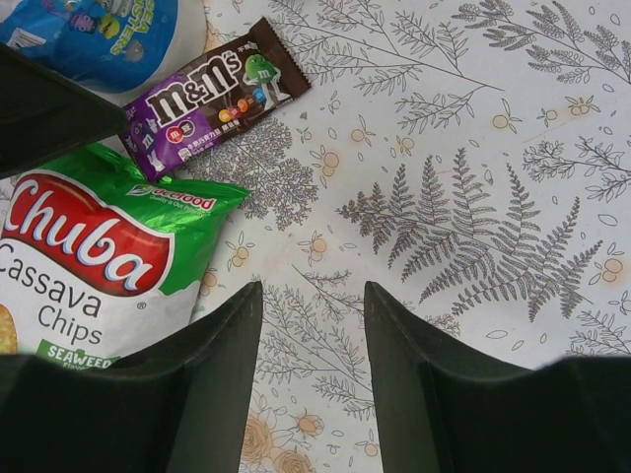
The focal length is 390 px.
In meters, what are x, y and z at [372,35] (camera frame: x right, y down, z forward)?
(0.037, -0.135, 0.254)

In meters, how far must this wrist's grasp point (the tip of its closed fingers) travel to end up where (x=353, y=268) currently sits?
0.12

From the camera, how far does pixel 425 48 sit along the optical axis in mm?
244

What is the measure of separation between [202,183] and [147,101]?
0.07 metres

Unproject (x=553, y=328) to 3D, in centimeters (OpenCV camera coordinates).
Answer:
(14.4, 5.3, 23.3)

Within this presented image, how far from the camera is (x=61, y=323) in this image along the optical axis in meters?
0.24

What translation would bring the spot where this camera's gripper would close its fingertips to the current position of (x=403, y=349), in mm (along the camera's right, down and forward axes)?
(20, 4, -65)

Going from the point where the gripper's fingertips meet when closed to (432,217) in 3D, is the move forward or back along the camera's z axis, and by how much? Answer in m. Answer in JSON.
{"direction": "forward", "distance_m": 0.101}

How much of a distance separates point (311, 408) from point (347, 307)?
0.08 meters

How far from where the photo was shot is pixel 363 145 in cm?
26.0

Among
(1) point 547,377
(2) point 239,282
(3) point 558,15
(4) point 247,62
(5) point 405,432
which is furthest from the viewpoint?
(2) point 239,282

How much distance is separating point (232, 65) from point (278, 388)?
23.5cm

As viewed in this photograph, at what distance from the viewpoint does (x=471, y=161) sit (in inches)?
9.46

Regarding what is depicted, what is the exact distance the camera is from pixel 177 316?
279 millimetres

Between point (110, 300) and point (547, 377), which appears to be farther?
point (110, 300)

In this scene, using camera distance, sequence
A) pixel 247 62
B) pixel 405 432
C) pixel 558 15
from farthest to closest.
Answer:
pixel 247 62 > pixel 558 15 > pixel 405 432

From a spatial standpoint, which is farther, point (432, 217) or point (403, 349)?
point (432, 217)

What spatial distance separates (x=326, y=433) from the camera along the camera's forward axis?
0.28 metres

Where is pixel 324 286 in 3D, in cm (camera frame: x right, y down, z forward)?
(0.6, 3.2, 27.5)

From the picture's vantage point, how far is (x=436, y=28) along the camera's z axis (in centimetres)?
24.1

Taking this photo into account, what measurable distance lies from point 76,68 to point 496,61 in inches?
9.84

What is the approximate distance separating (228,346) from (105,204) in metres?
0.20

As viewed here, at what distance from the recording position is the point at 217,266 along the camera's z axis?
0.30 metres

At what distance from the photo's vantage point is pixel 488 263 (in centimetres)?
24.1

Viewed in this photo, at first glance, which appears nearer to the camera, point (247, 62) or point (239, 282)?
point (247, 62)

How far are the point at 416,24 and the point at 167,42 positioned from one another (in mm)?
164

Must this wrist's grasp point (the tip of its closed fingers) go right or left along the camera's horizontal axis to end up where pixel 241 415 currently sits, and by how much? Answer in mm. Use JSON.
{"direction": "left", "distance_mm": 20}
